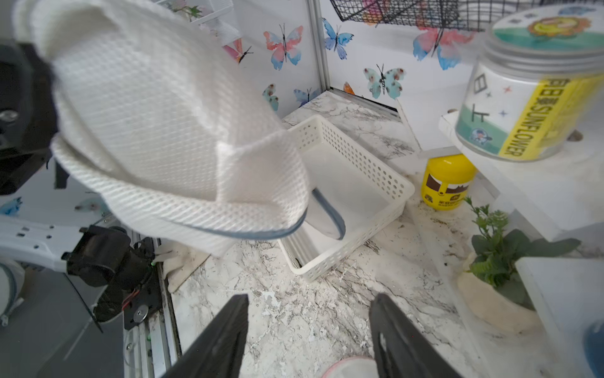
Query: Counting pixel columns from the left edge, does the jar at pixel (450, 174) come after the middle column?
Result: yes
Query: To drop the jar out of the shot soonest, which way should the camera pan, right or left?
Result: left
